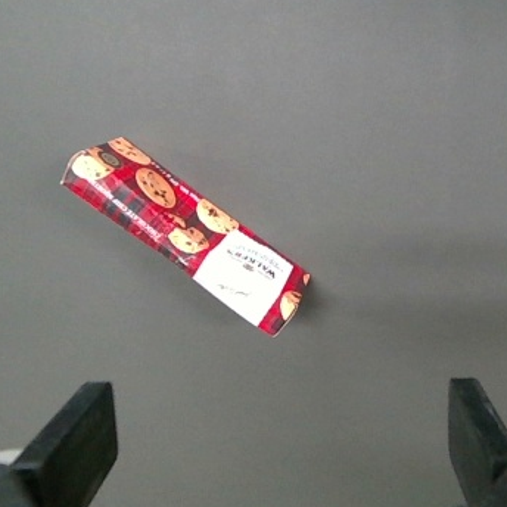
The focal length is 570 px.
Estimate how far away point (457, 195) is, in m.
0.55
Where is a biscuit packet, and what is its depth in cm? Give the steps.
Location: (111, 176)
Edge pixels: (81, 152), (295, 309)
Apparent size = √((295 − 81)² + (309 − 152)²) = 265 px
Real size ≈ 23.1 cm
Distance from the camera = focal length × real size / apparent size = 570 × 23.1 / 265 = 49.7 cm
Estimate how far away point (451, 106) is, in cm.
53.4
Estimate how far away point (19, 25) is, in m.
0.52
